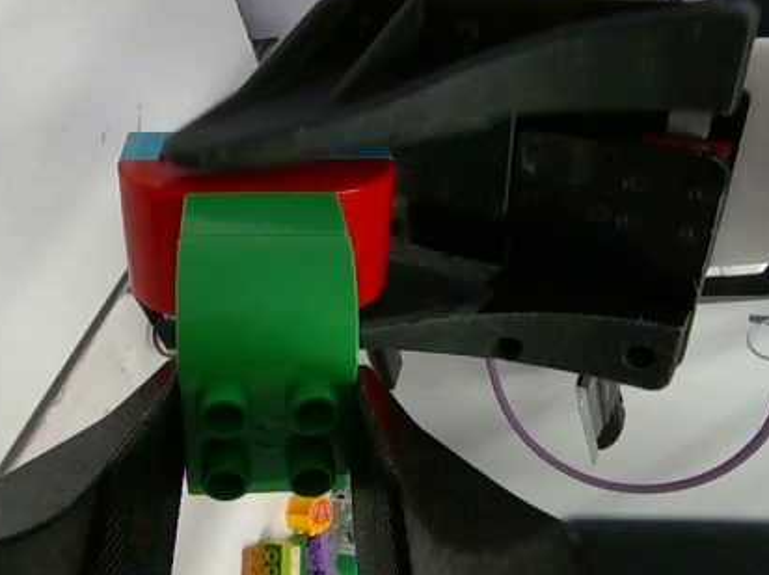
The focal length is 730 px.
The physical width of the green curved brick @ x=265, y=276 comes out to 1.2 in.
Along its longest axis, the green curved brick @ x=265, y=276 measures 2.3 in.
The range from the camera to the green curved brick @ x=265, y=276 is 5.1 in.
